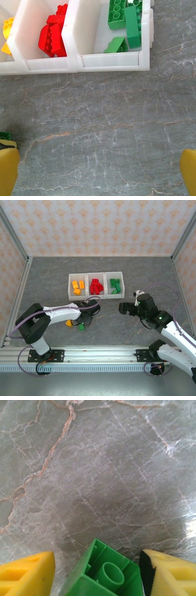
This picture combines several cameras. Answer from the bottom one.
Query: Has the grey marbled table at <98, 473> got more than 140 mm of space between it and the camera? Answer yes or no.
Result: No.
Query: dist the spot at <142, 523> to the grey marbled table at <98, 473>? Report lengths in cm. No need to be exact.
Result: It comes to 4 cm.
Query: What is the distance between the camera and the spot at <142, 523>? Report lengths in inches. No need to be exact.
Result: About 3 in from the camera.
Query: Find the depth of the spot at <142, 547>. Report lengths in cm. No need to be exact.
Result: The depth is 9 cm.
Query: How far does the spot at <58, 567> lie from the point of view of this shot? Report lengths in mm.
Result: 105 mm, roughly.
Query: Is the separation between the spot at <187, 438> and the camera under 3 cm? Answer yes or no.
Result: No.
